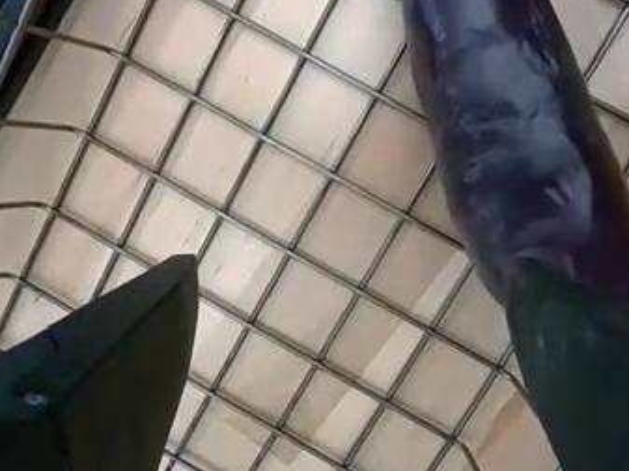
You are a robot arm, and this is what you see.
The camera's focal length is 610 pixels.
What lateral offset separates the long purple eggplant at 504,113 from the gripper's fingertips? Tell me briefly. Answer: About 3.6 cm right.
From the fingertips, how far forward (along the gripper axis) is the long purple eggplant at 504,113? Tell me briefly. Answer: 3.9 cm ahead.
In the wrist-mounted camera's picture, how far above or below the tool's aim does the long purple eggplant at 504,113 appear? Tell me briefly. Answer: Around 2.1 cm up, I think.
